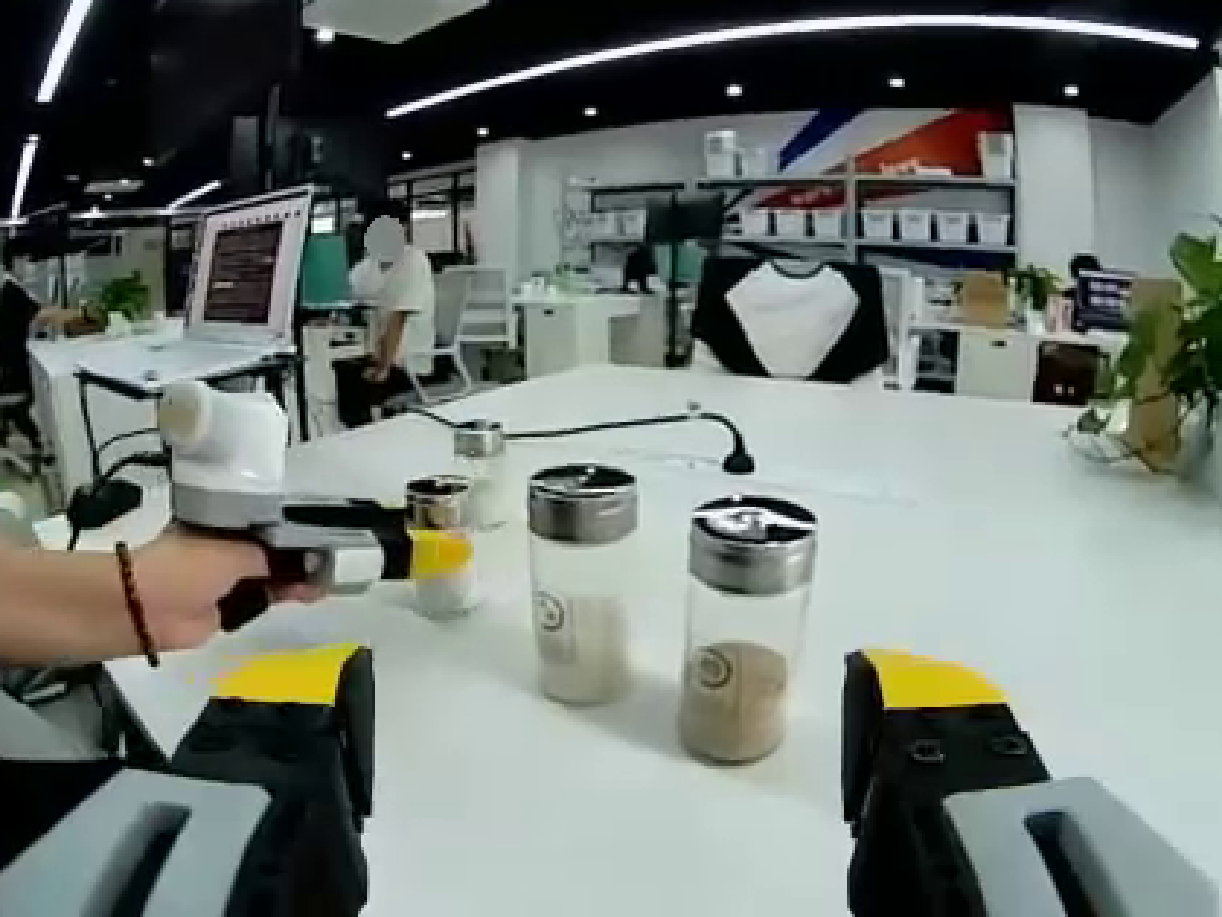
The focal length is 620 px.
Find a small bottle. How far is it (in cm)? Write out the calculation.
Position in the image: (586, 505)
Edge pixels: (533, 583), (624, 583)
Size in pixels = 624 - 533 = 91 px
True size ~ 4.4 cm
Depth = focal length * true size / size in pixels = 620 * 4.4 / 91 = 30.0 cm
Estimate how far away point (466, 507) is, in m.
0.376
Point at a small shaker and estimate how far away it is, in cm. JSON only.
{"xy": [434, 499], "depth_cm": 35.9}
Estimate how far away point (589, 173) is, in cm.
580.9
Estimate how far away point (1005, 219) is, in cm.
402.8
